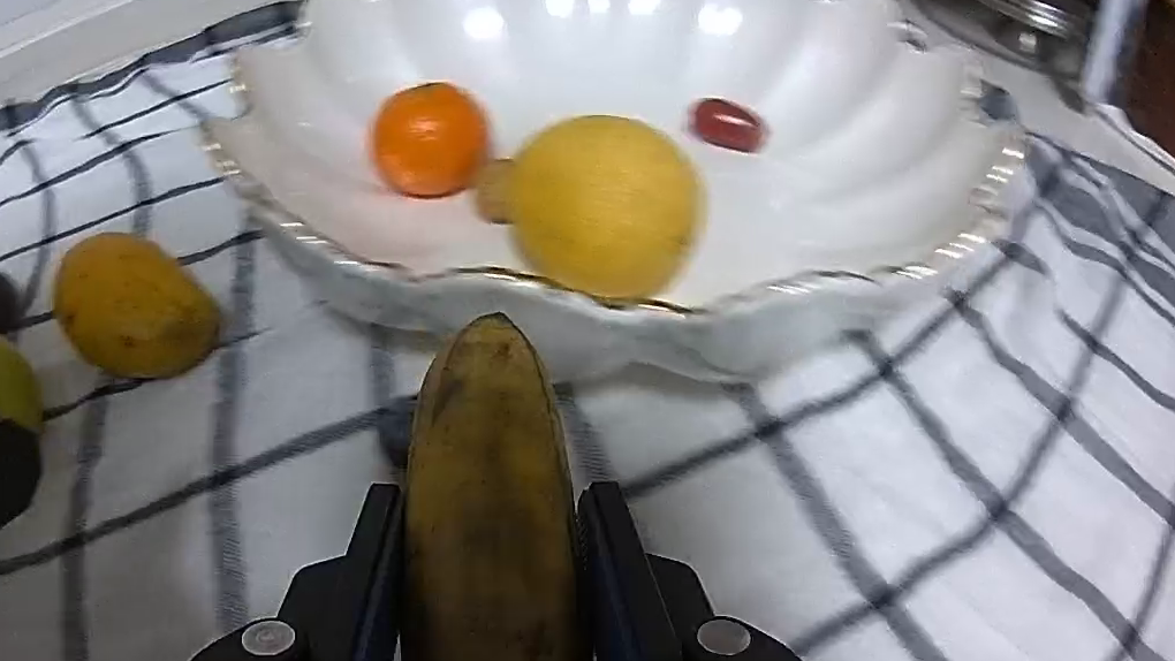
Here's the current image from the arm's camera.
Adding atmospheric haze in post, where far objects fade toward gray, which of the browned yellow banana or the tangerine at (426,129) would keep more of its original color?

the browned yellow banana

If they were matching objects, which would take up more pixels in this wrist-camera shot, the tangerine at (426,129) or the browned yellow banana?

the browned yellow banana

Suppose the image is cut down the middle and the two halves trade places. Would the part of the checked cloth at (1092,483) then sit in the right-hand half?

no

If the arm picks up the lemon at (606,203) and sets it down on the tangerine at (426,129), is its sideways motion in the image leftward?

yes

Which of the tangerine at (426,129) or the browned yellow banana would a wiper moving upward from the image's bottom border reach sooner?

the browned yellow banana

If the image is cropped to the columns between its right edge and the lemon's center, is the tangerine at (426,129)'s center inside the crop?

no

